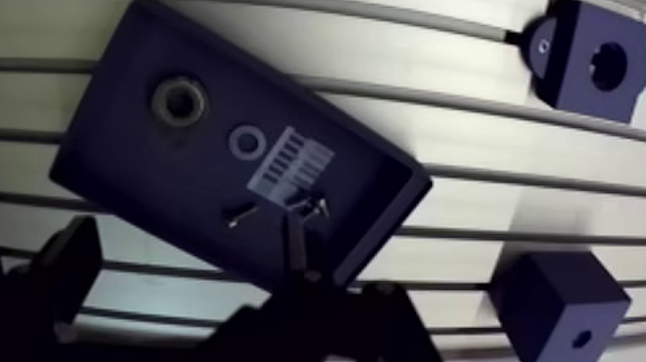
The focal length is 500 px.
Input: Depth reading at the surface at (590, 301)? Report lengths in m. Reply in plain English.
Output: Close to 0.332 meters.
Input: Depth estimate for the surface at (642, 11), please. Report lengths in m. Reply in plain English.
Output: That's 0.307 meters.
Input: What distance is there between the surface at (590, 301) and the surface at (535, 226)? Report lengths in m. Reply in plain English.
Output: Just about 0.077 meters.
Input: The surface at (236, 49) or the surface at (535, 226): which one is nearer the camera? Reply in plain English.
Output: It looks like the surface at (236, 49) is nearer.
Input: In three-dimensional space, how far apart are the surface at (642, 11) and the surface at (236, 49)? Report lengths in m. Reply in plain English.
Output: Roughly 0.299 meters.
